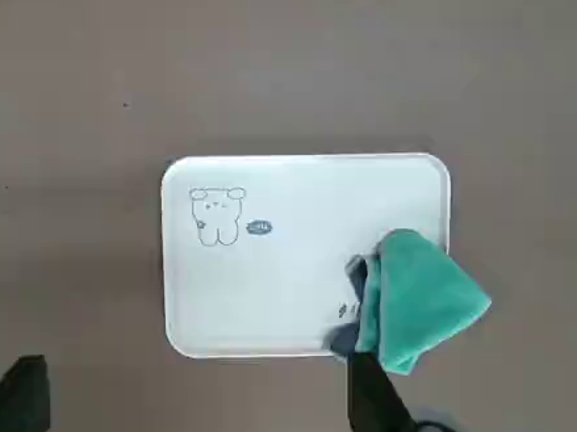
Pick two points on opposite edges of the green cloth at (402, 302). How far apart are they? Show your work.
Physical span ≈ 9.9 cm
Endpoints: (368, 270), (442, 341)
Span in pixels = sqrt((442 - 368)^2 + (341 - 270)^2) = 103 px
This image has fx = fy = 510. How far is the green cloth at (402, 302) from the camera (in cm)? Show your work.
Distance from the camera = focal length * physical span / span in pixels = 510 * 9.9 / 103 = 49.0 cm
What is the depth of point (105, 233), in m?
0.550
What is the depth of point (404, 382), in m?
0.569
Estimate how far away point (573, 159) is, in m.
0.548
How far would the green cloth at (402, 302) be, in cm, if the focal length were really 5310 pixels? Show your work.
Distance from the camera = focal length * physical span / span in pixels = 5310 * 9.9 / 103 = 510.4 cm
